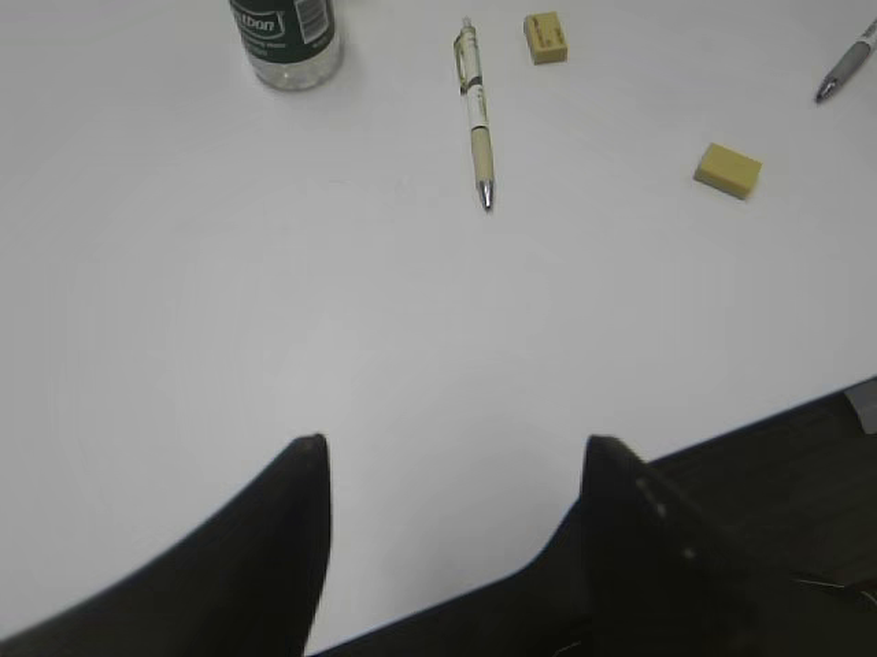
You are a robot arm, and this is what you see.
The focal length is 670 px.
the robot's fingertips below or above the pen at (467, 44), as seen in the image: Below
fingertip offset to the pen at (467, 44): Right: 1.4 cm, up: 7.2 cm, forward: 36.2 cm
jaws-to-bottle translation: Left: 8.9 cm, up: 7.6 cm, forward: 31.5 cm
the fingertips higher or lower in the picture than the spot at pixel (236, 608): Higher
